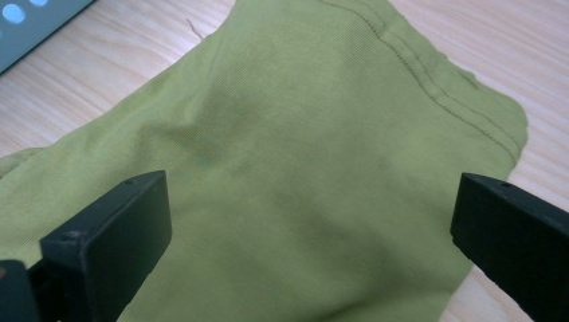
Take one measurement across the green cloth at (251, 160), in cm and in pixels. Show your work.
Physical span ~ 22.9 cm
Opposite edges: (19, 160), (517, 160)
Span in pixels = 517 - 19 = 498 px
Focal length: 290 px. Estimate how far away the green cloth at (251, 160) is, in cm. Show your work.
Distance = focal length * physical span / span in pixels = 290 * 22.9 / 498 = 13.3 cm
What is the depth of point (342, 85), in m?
0.132
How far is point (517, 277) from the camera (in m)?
0.069
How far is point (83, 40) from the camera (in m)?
0.174
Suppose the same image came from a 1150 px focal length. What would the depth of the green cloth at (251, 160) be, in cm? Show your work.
Distance = focal length * physical span / span in pixels = 1150 * 22.9 / 498 = 52.9 cm
